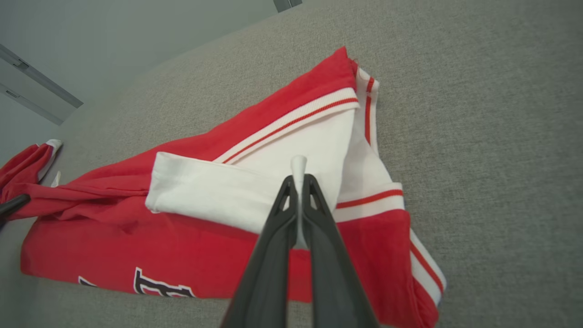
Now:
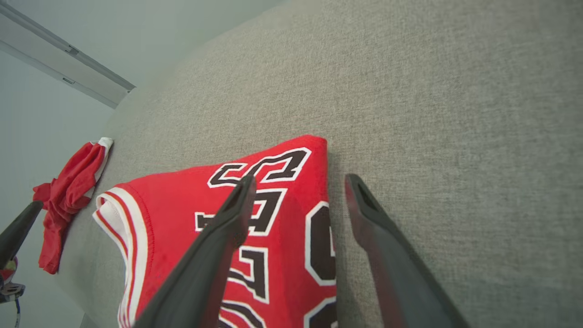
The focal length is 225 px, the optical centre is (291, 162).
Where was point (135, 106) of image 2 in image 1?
[90, 111]
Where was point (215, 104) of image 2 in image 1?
[174, 98]
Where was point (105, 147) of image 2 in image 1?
[53, 148]
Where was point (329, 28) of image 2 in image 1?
[270, 41]
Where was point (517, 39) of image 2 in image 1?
[383, 42]
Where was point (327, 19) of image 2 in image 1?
[269, 36]
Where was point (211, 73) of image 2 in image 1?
[172, 77]
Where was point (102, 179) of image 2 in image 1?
[47, 177]
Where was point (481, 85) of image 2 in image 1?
[361, 68]
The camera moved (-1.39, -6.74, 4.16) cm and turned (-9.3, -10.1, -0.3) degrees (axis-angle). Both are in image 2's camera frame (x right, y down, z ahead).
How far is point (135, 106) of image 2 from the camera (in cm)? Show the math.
Same point in image 1: (90, 111)
Lens distortion: small
Without the rotation = (90, 111) rotated by (9.3, 10.1, 0.3) degrees = (145, 79)
Shift in y = 79 - 106 = -27 px
Pixels from centre = 79 - 162 = -83 px
Depth = (focal length * move down - pixels from centre * move ahead) / shift = (225 * (-6.74) - (-83) * 4.16) / (-27) = (-1516.5 - (-345.28)) / (-27) = -1171.22 / (-27) = 43.4 cm
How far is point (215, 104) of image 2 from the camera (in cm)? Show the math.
Same point in image 1: (174, 98)
Lens distortion: small
Without the rotation = (174, 98) rotated by (9.3, 10.1, 0.3) degrees = (216, 62)
Shift in y = 62 - 104 = -42 px
Pixels from centre = 62 - 162 = -100 px
Depth = (focal length * move down - pixels from centre * move ahead) / shift = (225 * (-6.74) - (-100) * 4.16) / (-42) = (-1516.5 - (-416)) / (-42) = -1100.5 / (-42) = 26.2 cm
